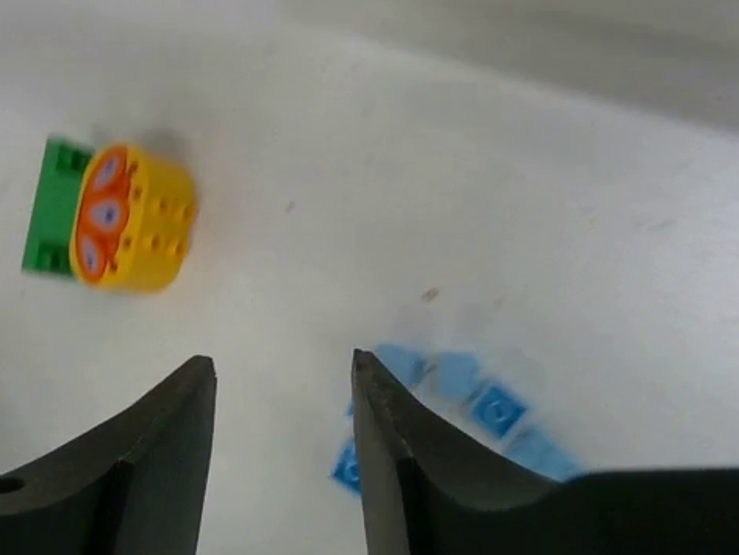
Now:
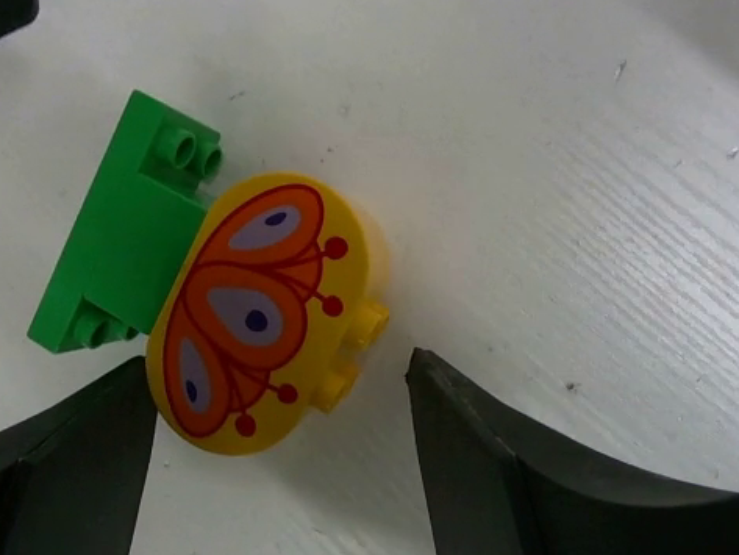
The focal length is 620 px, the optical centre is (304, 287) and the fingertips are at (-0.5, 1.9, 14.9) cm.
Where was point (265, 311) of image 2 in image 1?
[112, 209]
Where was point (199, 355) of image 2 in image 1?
[90, 242]
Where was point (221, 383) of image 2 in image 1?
[101, 250]
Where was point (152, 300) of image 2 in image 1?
[69, 227]
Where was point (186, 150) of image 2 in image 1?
[79, 158]
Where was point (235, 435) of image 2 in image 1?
[110, 273]
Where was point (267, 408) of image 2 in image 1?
[121, 254]
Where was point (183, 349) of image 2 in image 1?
[84, 242]
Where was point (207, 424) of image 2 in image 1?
[98, 273]
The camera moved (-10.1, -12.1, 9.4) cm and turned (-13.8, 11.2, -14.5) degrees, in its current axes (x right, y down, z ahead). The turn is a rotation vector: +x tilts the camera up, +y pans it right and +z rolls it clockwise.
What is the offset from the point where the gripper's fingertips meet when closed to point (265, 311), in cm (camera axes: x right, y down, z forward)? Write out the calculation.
Same point in image 1: (112, 209)
Lens distortion: small
With the camera's turn undone = (112, 209) rotated by (13.8, -11.2, 14.5) degrees = (0, -35)
Shift in y = -35 - 311 = -346 px
Pixels from centre = -35 - 287 = -322 px
Depth = (focal length * move down - pixels from centre * move ahead) / shift = (620 * (-12.1) - (-322) * 9.4) / (-346) = (-7502 - (-3026.8)) / (-346) = -4475.2 / (-346) = 12.9 cm
Right of the camera = (x - centre x) * depth / focal length = (265 - 304) * 12.9 / 620 = -0.8 cm
Down from the camera = (y - centre y) * depth / focal length = (311 - 287) * 12.9 / 620 = 0.5 cm
From the fingertips = (right, down, depth) - fingertips = (-0.8, 0.5, 12.9) - (-0.5, 1.9, 14.9) = (-0.3, -1.4, -2.0) cm
Between the fingers? no
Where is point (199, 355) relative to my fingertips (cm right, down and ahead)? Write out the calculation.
Same point in image 1: (90, 242)
Lens distortion: small
With the camera's turn undone = (90, 242) rotated by (13.8, -11.2, 14.5) degrees = (-33, -4)
Shift in y = -4 - 355 = -359 px
Pixels from centre = -4 - 287 = -291 px
Depth = (focal length * move down - pixels from centre * move ahead) / shift = (620 * (-12.1) - (-291) * 9.4) / (-359) = (-7502 - (-2735.4)) / (-359) = -4766.6 / (-359) = 13.3 cm
Right of the camera = (x - centre x) * depth / focal length = (199 - 304) * 13.3 / 620 = -2.3 cm
Down from the camera = (y - centre y) * depth / focal length = (355 - 287) * 13.3 / 620 = 1.5 cm
From the fingertips = (right, down, depth) - fingertips = (-2.3, 1.5, 13.3) - (-0.5, 1.9, 14.9) = (-1.8, -0.4, -1.6) cm
Between the fingers? maybe
